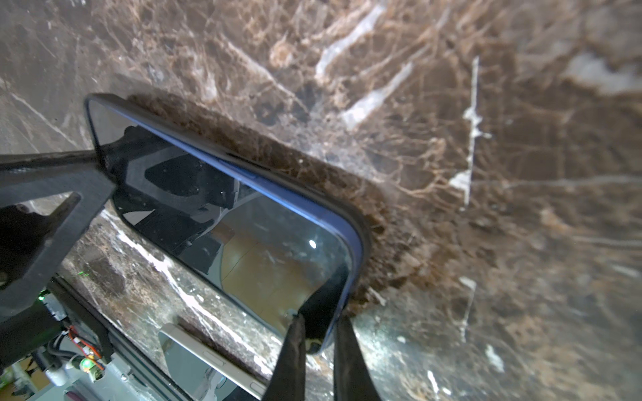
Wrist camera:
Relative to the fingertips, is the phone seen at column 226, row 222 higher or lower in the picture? higher
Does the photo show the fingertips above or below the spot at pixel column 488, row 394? above
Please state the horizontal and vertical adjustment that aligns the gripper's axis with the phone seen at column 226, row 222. 0.039 m to the left, 0.036 m up
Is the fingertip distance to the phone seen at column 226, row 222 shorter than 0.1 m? yes
